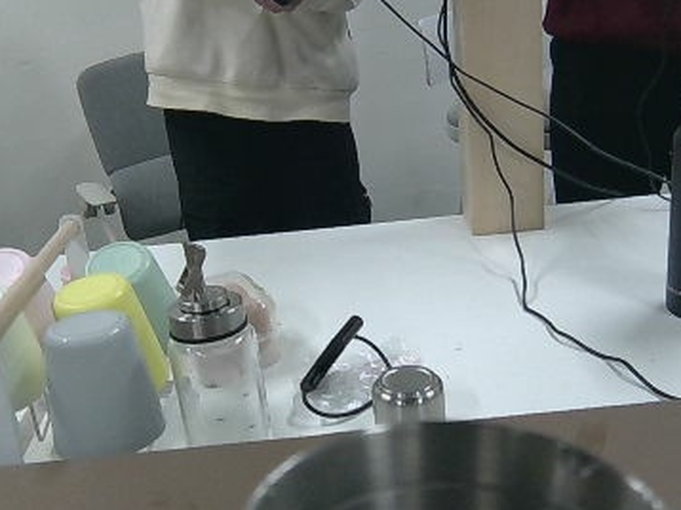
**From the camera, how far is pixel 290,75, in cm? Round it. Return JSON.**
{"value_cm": 134}

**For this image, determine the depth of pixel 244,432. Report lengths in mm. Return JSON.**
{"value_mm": 585}

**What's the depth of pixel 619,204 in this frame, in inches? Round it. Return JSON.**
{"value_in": 46}

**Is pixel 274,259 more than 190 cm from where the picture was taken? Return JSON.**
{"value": false}

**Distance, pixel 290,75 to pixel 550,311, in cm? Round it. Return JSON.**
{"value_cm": 62}

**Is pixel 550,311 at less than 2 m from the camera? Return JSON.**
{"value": true}

